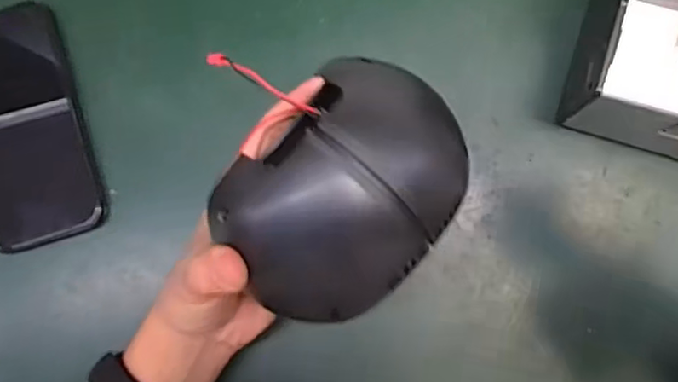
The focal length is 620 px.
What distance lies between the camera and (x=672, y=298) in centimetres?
37.8

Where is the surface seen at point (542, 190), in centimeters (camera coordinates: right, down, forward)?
(13.0, 0.0, 39.9)

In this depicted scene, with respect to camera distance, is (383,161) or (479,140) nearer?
(383,161)

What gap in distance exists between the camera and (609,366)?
0.382 meters

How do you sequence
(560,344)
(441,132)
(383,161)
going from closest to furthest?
1. (383,161)
2. (441,132)
3. (560,344)

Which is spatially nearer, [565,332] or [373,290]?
[373,290]

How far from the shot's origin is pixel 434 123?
0.280 m

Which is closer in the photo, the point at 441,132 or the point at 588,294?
the point at 441,132

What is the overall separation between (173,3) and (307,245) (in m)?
0.231

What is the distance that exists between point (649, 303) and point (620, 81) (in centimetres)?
14.4

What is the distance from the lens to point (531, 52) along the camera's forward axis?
0.401 meters

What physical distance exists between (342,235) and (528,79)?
0.657ft

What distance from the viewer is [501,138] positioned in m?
0.400

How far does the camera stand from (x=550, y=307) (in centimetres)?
39.3

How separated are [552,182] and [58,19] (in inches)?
13.65

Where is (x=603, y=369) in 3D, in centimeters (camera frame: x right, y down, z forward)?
(16.2, 11.0, 38.3)

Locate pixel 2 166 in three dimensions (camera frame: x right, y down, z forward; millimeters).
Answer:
(-222, -16, 411)

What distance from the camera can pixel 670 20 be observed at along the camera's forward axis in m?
0.322

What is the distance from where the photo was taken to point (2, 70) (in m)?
0.434

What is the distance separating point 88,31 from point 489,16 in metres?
0.267

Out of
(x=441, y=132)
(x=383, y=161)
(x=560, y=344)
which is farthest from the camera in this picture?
(x=560, y=344)

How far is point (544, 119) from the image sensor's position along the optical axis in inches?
15.64

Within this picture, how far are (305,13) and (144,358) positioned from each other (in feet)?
0.786
